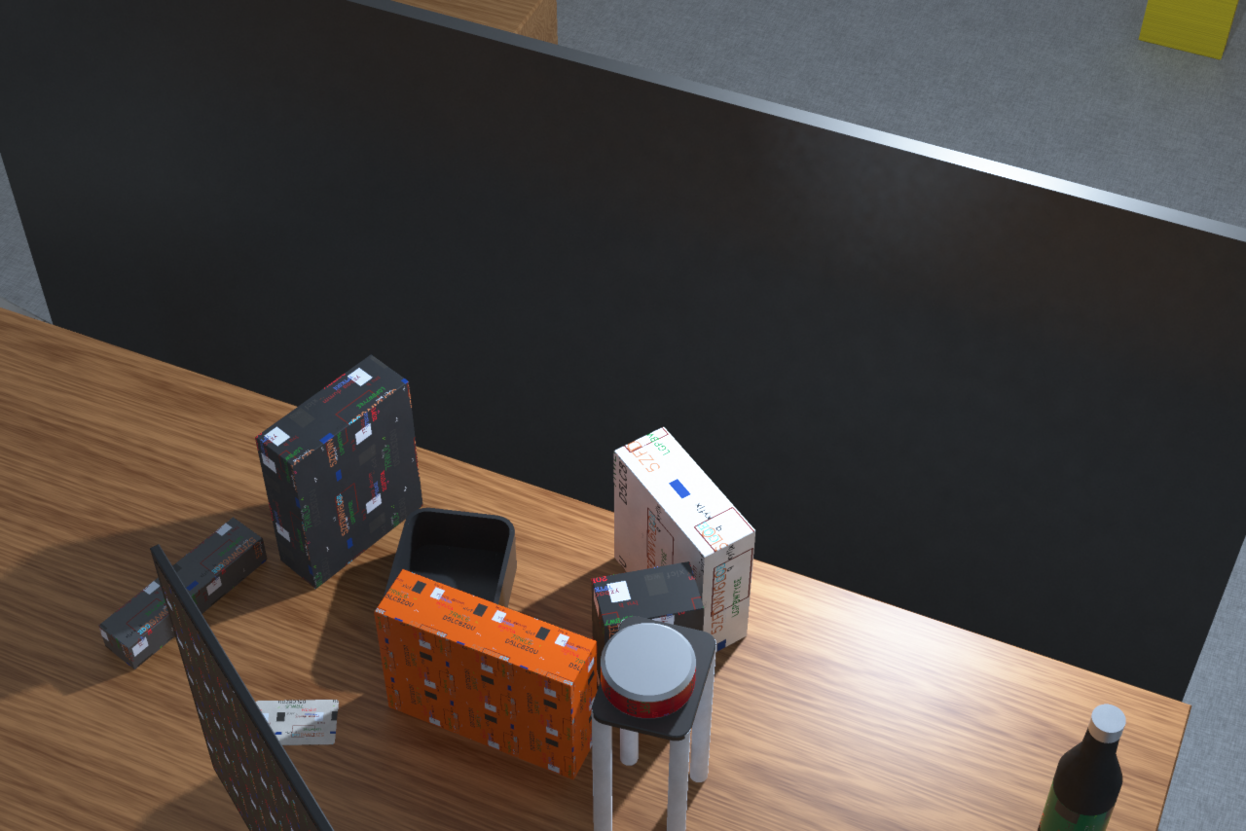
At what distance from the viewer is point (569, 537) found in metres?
2.149

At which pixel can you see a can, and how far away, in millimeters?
[647,670], 1712 millimeters

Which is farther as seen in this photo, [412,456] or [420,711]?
[412,456]

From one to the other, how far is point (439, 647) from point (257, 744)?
1.263ft

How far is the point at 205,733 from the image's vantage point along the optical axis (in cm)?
175.8

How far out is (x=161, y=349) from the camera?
2.849m

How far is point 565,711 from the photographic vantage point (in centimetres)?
185.4

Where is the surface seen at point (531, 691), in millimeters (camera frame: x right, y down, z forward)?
(-88, 264, 1854)

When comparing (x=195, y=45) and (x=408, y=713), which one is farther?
(x=195, y=45)

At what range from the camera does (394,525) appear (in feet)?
7.069

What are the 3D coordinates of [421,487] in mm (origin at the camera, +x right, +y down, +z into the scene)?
(-225, 81, 2155)

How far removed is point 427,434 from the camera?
2726mm

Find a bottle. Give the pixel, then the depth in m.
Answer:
(1087, 777), 1.755 m

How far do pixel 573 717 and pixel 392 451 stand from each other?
38.4 centimetres

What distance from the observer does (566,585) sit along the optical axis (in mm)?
2104

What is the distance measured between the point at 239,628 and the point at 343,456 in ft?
0.742

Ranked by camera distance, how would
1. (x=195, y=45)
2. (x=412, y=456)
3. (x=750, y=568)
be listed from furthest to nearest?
(x=195, y=45)
(x=412, y=456)
(x=750, y=568)

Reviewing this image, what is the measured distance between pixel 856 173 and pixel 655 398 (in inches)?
19.91

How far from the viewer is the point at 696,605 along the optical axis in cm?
188.2
